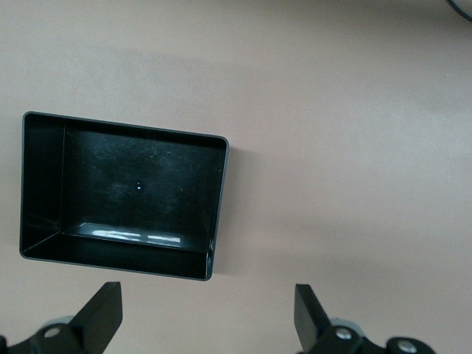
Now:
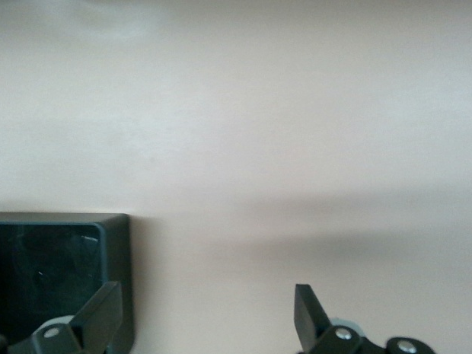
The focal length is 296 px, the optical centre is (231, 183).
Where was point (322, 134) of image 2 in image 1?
[164, 89]
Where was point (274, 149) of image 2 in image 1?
[125, 91]
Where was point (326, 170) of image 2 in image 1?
[161, 117]
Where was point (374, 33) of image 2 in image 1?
[219, 22]
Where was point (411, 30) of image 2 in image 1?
[246, 27]
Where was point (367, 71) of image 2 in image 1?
[207, 49]
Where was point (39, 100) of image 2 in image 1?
out of view
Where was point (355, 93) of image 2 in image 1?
[195, 63]
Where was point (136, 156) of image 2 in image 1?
[13, 67]
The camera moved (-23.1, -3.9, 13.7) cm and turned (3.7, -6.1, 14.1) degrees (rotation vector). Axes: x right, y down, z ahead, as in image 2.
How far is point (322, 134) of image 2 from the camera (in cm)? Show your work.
Match in image 1: (164, 89)
Lens distortion: small
Corrected for the turn = (164, 89) rotated by (-3.7, 6.1, -14.1) degrees = (179, 126)
Disparity in x = 179 − 322 = -143 px
Pixels from centre = 179 − 231 = -52 px
Depth = (focal length × move right − pixels from centre × move ahead) / disparity = (296 × (-23.1) − (-52) × 13.7) / (-143) = (-6837.6 − (-712.4)) / (-143) = -6125.2 / (-143) = 42.8 cm
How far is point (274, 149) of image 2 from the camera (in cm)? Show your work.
Match in image 1: (125, 91)
Lens distortion: small
Corrected for the turn = (125, 91) rotated by (-3.7, 6.1, -14.1) degrees = (145, 137)
Disparity in x = 145 − 274 = -129 px
Pixels from centre = 145 − 231 = -86 px
Depth = (focal length × move right − pixels from centre × move ahead) / disparity = (296 × (-23.1) − (-86) × 13.7) / (-129) = (-6837.6 − (-1178.2)) / (-129) = -5659.4 / (-129) = 43.9 cm
